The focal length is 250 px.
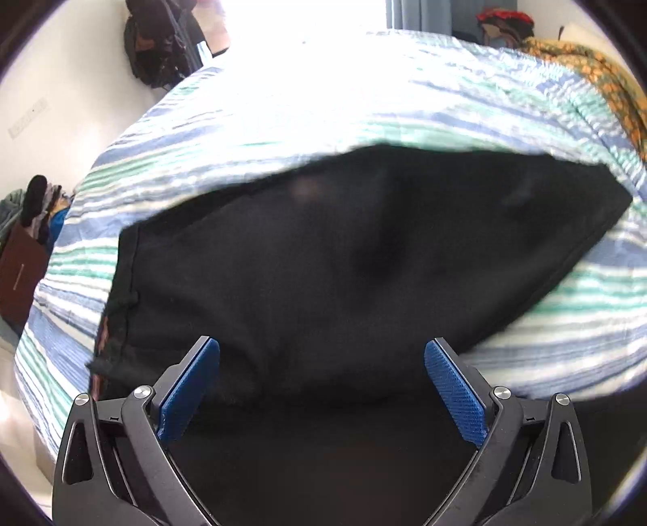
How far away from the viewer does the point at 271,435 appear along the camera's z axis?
109mm

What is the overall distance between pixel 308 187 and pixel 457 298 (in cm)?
15.0

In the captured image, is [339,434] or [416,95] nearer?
[339,434]

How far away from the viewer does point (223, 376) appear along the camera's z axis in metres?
0.129

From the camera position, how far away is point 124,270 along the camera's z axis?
7.19 inches

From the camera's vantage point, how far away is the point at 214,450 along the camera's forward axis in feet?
0.342

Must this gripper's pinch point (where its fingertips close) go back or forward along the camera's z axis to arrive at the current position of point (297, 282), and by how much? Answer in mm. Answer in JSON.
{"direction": "forward", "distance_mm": 31}

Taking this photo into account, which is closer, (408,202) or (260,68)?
(408,202)

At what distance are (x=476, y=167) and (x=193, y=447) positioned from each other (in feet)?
1.156

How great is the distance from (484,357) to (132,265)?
0.960 feet

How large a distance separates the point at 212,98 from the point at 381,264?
546 millimetres

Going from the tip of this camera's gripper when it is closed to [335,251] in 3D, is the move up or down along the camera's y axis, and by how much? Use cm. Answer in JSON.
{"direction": "up", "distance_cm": 4.6}

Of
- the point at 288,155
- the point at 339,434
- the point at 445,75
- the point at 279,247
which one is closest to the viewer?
the point at 339,434

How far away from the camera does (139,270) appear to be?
178 millimetres

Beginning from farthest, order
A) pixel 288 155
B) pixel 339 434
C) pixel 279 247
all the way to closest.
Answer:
pixel 288 155 > pixel 279 247 > pixel 339 434

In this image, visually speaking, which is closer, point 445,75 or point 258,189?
point 258,189

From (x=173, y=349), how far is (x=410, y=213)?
0.669 feet

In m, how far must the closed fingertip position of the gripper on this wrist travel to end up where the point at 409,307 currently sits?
0.061

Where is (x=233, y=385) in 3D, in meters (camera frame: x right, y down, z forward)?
(-0.050, 0.069, 0.126)

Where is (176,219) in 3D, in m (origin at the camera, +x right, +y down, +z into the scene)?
(-0.138, -0.045, 0.208)

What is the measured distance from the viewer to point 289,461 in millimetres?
101

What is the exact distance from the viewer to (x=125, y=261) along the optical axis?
0.617 feet

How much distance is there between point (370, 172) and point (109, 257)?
11.88 inches

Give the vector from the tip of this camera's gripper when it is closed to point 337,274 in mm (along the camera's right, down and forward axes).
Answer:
(12, -30, 34)

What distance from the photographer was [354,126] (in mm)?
301

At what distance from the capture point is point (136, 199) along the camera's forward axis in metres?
0.268

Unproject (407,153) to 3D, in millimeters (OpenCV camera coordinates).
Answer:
(90, -116, 222)
